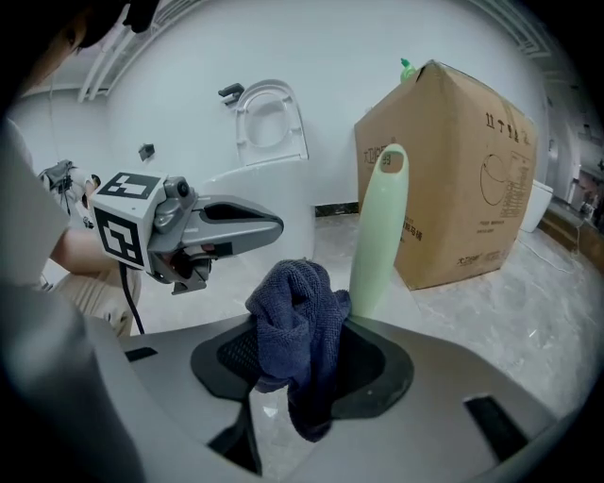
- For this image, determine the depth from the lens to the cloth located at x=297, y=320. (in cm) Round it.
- 8 cm.
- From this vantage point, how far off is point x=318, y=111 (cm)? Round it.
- 75 cm.
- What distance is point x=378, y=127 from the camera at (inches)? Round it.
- 17 in.
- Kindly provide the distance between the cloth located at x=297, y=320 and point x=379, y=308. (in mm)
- 423 mm.
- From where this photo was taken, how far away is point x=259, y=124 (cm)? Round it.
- 64 cm.
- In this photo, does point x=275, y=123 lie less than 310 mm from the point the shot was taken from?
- Nope.
